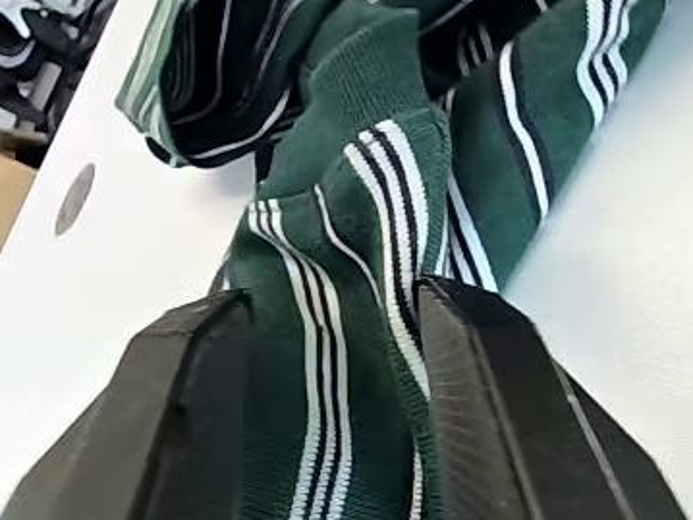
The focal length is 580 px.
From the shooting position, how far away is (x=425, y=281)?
0.315 feet

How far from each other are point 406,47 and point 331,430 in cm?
9.0

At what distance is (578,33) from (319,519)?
121 millimetres

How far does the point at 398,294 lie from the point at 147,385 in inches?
2.66

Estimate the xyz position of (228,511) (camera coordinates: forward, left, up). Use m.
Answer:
(0.076, 0.016, -0.033)

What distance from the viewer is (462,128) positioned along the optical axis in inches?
5.74

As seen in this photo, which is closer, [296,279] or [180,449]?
[180,449]

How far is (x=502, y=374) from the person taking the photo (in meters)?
0.068

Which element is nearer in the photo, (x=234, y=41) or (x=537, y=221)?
(x=537, y=221)

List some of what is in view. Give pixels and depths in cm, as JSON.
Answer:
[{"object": "T-shirt", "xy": [332, 267], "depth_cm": 13.7}]

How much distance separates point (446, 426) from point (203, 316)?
0.036m

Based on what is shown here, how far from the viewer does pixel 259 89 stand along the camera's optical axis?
212 millimetres

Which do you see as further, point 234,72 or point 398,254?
point 234,72

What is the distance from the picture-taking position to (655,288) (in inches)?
5.12

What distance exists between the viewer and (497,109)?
0.471 feet

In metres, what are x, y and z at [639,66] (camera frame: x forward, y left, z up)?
(0.152, -0.071, 0.047)

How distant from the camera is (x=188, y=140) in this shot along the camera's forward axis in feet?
0.742

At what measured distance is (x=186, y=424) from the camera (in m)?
0.063
